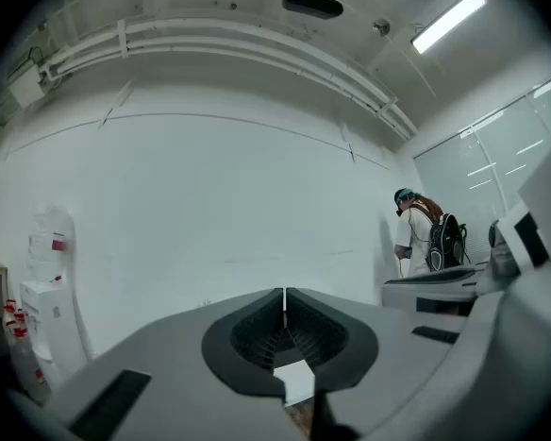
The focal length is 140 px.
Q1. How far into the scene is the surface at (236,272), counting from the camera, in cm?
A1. 76.2 centimeters

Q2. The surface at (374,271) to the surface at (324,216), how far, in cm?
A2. 72.5 centimeters

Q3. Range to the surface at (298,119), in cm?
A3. 125.3 centimeters

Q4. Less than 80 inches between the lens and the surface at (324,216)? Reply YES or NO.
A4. YES

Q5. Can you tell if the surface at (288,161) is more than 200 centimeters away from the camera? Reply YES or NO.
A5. NO

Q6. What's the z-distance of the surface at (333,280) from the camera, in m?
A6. 0.940 meters

